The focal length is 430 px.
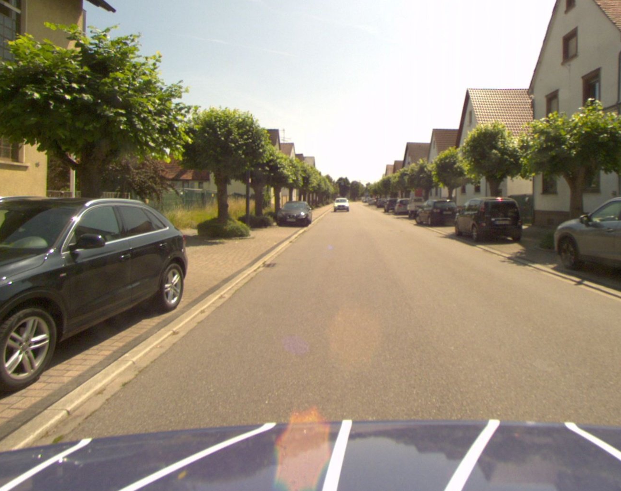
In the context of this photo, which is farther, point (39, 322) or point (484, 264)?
point (484, 264)

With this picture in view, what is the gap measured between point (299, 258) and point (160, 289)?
6694 millimetres

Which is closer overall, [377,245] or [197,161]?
[377,245]

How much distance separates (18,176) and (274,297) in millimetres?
7495

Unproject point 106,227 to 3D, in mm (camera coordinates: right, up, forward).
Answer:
(-2345, 230, 5313)

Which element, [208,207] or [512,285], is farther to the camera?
[208,207]

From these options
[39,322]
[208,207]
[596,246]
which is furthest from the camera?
[208,207]

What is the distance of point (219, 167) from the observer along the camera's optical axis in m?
15.8

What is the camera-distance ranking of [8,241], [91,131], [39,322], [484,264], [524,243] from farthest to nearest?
1. [524,243]
2. [484,264]
3. [91,131]
4. [8,241]
5. [39,322]

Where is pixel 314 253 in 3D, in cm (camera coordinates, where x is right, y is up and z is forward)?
(19, -21, 1356)

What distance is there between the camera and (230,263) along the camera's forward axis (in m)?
11.8

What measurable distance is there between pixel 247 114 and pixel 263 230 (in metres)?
7.55

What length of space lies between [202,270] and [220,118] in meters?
7.42

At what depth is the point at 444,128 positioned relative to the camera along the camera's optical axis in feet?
157

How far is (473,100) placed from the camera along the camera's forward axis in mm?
32395

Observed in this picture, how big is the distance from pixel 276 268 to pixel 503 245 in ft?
28.7

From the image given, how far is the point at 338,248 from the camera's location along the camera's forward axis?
1454 centimetres

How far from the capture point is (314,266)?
11.0 meters

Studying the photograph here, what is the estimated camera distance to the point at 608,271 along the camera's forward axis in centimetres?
785

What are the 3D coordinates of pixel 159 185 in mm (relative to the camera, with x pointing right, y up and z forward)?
(-5908, 2444, 17800)

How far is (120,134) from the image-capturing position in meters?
7.43

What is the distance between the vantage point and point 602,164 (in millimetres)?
10806

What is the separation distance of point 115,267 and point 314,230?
18.3m
